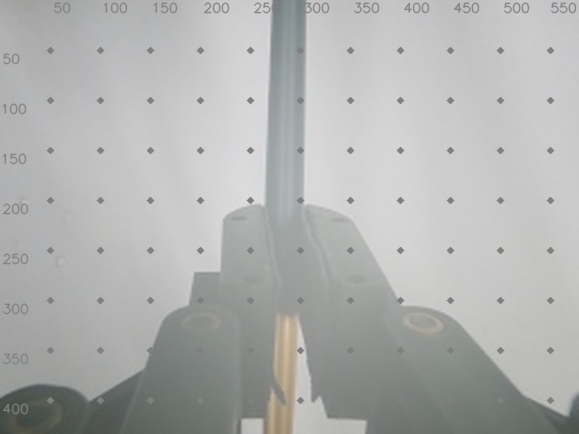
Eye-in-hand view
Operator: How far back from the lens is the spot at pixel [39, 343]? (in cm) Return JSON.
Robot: {"value_cm": 15.5}
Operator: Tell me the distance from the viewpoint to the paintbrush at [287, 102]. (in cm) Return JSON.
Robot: {"value_cm": 10.1}
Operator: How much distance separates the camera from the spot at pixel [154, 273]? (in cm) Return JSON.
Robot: {"value_cm": 15.7}
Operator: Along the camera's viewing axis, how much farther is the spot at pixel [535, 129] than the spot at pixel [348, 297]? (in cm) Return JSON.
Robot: {"value_cm": 8.8}
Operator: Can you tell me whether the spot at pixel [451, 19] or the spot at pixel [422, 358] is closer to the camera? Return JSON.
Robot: {"value": "spot at pixel [422, 358]"}
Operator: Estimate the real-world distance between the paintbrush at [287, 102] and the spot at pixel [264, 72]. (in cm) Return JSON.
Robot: {"value_cm": 5.9}
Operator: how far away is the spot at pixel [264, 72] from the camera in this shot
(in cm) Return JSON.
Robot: {"value_cm": 15.6}
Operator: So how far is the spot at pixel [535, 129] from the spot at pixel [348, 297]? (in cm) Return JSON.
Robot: {"value_cm": 11.9}
